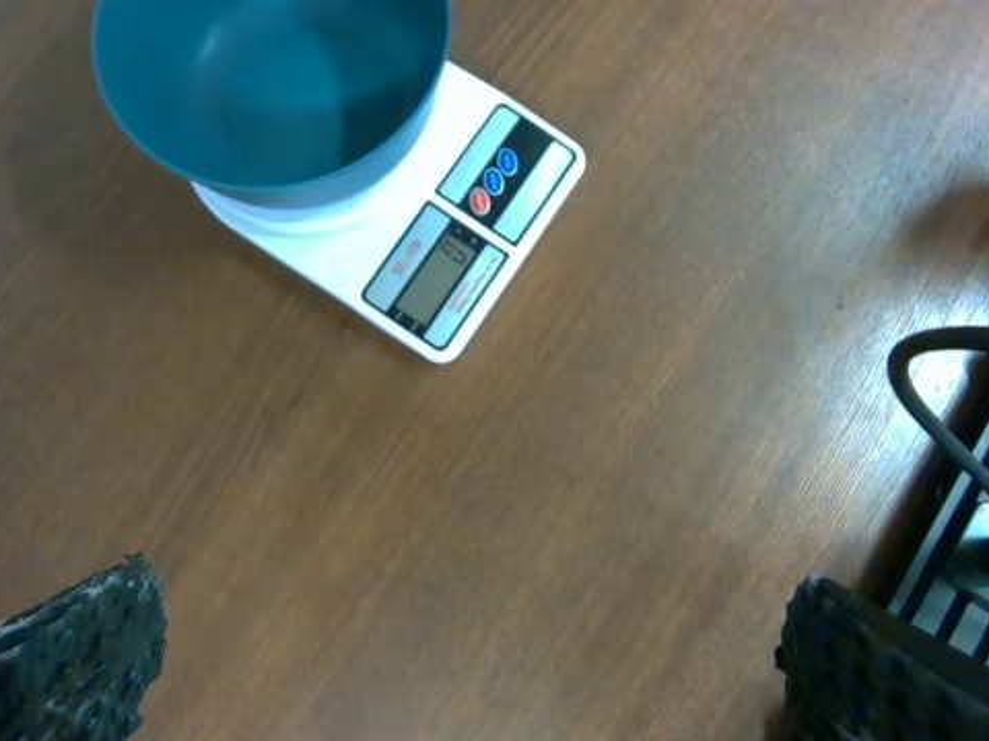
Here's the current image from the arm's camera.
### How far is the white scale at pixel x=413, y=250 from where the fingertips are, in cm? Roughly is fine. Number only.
30

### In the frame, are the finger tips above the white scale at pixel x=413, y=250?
no

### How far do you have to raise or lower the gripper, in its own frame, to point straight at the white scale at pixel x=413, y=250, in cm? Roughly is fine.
3 down

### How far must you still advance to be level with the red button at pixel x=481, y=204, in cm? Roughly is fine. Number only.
31

